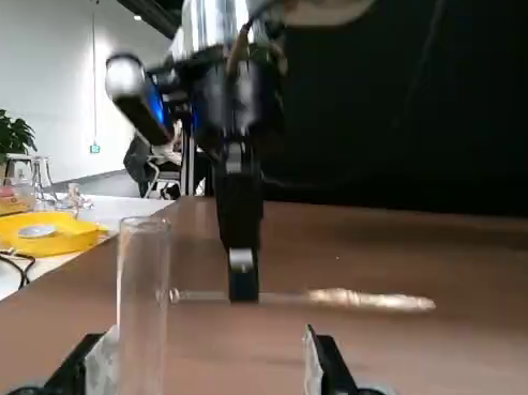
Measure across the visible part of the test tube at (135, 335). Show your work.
Actual size ≈ 2.0 cm
Edge pixels: (119, 335), (165, 336)
Apparent size = √((165 - 119)² + (336 - 335)²) = 46 px
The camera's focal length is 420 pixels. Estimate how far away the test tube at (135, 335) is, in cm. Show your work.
Distance = focal length × actual size / apparent size = 420 × 2.0 / 46 = 18.3 cm
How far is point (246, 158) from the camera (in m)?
0.313
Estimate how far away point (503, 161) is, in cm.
115.0
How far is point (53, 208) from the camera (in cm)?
91.0
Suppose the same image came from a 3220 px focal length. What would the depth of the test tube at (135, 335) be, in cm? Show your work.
Distance = focal length × actual size / apparent size = 3220 × 2.0 / 46 = 140.0 cm
